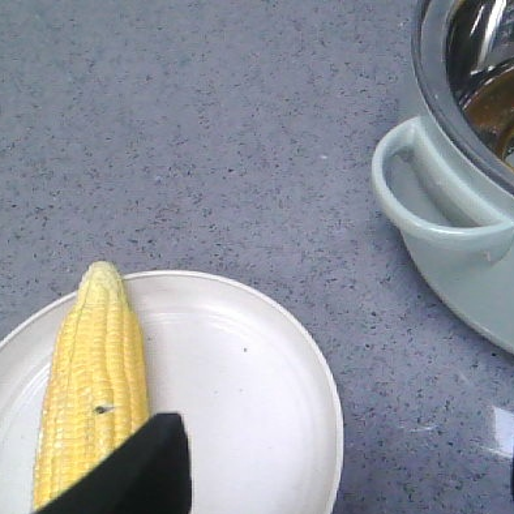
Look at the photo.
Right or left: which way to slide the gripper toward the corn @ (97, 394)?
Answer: left
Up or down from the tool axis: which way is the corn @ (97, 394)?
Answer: down
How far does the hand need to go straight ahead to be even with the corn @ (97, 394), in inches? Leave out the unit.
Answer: 6
